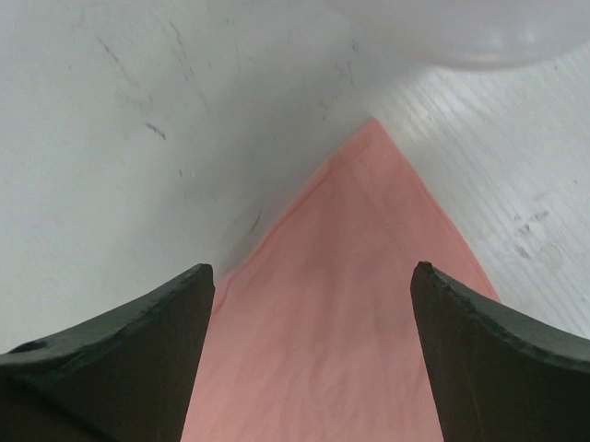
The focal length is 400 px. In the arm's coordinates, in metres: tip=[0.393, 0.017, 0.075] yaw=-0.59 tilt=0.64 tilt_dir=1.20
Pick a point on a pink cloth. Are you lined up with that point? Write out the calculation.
Pink cloth: at (311, 375)
Spot straight below the gripper: (326, 222)
Error right in the image: about -0.008 m
Error up in the image: about -0.092 m
Image right, in the arm's axes = (cos(yaw), sin(yaw)) = (cos(-0.59), sin(-0.59)) = (0.831, -0.556)
Image up, in the arm's axes = (-sin(yaw), cos(yaw)) = (0.556, 0.831)
Move = error right * image right + error up * image up = -0.008 * (0.831, -0.556) + (-0.092) * (0.556, 0.831) = (-0.058, -0.072) m
New position = tip + move = (0.393, 0.017) + (-0.058, -0.072) = (0.335, -0.055) m
Length of the move = sqrt((-0.058)^2 + (-0.072)^2) = 0.092 m
Lined up (within 0.02 m)? 0.092 >= 0.02, so no
